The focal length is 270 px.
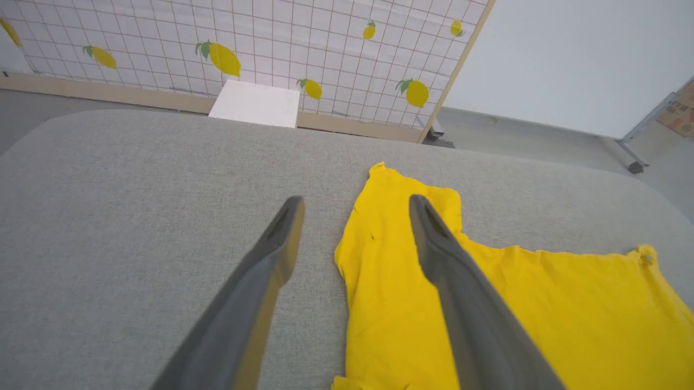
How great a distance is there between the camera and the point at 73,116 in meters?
0.34

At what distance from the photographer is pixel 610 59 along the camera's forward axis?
1003 millimetres

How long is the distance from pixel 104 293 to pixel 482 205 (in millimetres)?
397

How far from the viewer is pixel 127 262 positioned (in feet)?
0.70

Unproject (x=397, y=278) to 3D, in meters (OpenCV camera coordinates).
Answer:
(0.047, 0.085, 0.244)

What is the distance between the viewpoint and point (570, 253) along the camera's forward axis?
305 mm

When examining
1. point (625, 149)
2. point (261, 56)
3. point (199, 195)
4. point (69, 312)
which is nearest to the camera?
point (69, 312)

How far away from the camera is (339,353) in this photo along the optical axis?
199 mm

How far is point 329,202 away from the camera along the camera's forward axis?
0.976ft

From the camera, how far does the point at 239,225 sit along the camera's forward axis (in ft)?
0.84

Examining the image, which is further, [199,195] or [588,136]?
[588,136]

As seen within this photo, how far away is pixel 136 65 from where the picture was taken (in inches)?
30.19

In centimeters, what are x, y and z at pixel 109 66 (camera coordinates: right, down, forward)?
(-71.5, -36.3, 76.4)

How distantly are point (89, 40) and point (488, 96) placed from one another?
4.549 feet

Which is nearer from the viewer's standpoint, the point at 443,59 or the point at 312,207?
the point at 312,207

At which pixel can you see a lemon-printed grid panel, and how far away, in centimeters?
(244, 38), 72.6 centimeters

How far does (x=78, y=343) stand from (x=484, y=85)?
1288 millimetres

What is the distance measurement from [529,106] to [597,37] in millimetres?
323
